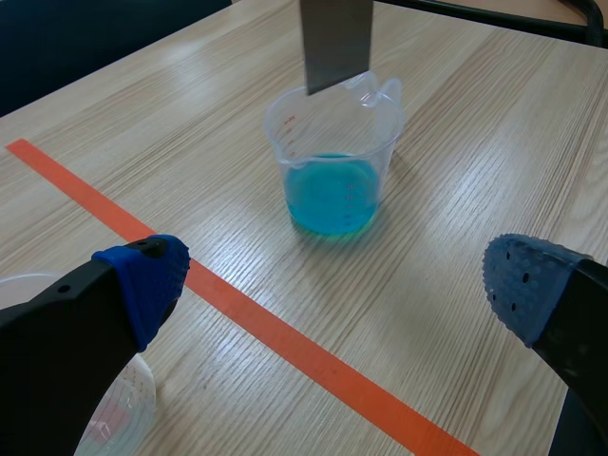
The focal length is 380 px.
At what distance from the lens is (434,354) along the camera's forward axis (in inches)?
8.85

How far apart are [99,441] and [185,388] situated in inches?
2.21

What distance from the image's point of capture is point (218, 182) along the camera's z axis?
1.103 ft

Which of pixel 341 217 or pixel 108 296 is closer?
pixel 108 296

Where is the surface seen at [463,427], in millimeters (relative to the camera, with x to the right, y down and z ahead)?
(84, 103, 199)

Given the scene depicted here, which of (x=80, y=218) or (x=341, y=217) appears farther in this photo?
(x=80, y=218)

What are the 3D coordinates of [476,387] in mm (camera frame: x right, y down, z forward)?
(97, 87, 211)

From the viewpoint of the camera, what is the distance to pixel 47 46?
0.482 metres

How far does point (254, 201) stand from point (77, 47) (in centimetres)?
40.1

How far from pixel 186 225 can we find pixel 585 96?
0.418 meters

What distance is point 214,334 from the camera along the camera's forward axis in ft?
0.796

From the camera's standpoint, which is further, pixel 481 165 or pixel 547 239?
pixel 481 165

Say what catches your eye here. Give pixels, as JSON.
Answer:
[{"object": "blue-filled beaker", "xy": [332, 162]}]

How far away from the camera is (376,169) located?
0.247 meters

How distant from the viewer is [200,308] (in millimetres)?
256

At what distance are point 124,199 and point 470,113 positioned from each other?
13.54 inches

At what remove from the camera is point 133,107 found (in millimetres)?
429

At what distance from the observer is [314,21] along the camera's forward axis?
186mm
